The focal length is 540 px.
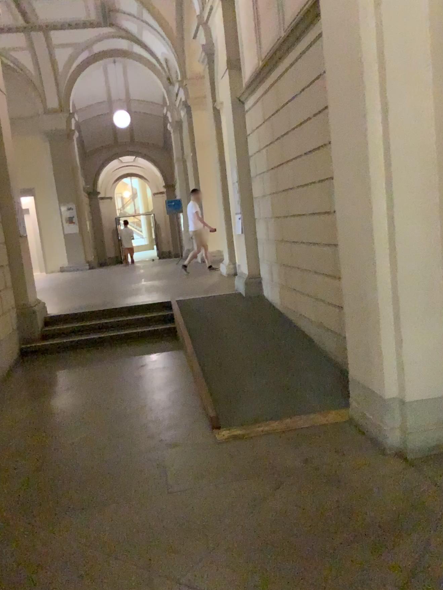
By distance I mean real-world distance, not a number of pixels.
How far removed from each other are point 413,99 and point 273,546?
7.79ft

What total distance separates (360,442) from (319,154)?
2542 mm

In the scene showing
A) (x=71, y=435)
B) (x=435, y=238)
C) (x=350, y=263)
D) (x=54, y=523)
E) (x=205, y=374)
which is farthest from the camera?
(x=205, y=374)

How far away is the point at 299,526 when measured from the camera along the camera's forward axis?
2.56 metres

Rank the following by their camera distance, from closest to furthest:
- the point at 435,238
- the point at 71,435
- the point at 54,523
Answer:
the point at 54,523
the point at 435,238
the point at 71,435

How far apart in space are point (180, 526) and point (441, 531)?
122 cm

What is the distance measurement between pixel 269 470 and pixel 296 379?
147cm

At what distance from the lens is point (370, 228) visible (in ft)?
10.2

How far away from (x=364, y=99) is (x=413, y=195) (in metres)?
0.59

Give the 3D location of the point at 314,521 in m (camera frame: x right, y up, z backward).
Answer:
(0.45, -1.09, -2.59)

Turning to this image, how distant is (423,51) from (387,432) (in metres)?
2.15

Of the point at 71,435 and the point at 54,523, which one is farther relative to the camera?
the point at 71,435

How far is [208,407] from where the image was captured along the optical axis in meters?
4.19

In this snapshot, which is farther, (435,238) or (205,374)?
(205,374)

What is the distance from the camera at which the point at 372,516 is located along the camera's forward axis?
2.58 meters

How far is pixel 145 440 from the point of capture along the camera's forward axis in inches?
150

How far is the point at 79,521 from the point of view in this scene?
9.25 ft

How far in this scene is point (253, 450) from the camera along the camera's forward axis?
345 centimetres

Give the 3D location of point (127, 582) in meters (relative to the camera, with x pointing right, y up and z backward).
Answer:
(-0.40, -1.22, -2.30)

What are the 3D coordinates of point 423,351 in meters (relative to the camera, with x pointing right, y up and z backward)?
(1.17, -0.33, -3.11)

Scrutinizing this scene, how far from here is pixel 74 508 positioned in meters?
2.96

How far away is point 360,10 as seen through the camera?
2923mm
